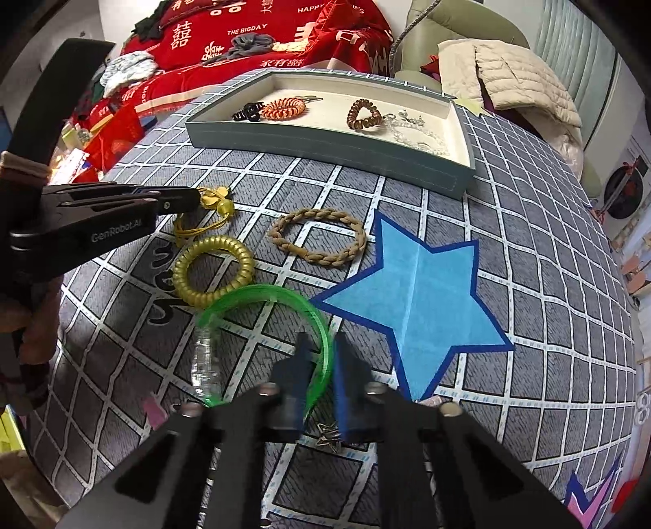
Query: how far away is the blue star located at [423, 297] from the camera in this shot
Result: Estimated at 143 mm.
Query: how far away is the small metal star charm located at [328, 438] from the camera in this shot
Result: Estimated at 102 mm.
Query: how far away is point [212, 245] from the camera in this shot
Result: Estimated at 158 mm.
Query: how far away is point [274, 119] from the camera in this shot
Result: Estimated at 250 mm.
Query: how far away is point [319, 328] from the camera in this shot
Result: Estimated at 127 mm.
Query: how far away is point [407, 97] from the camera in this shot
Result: Estimated at 279 mm.
